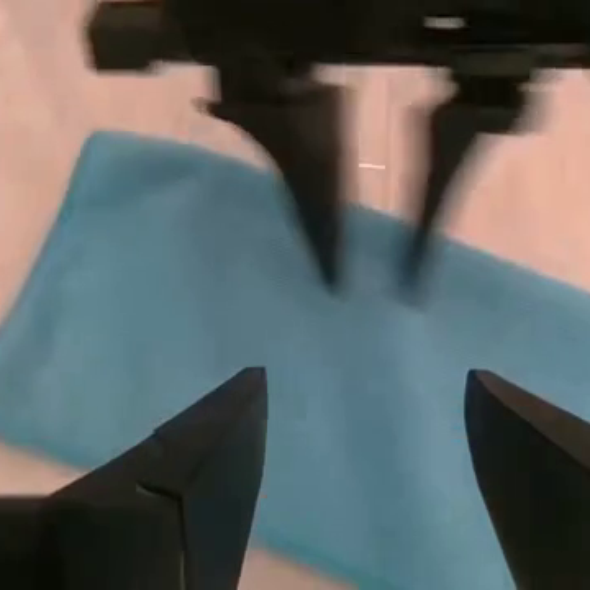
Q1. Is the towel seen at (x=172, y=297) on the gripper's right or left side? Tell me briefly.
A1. left

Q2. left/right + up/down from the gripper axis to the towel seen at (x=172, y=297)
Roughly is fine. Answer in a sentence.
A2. It's 7 cm to the left and 2 cm down in the gripper's frame.

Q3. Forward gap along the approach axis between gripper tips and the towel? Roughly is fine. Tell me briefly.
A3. 11 cm ahead.

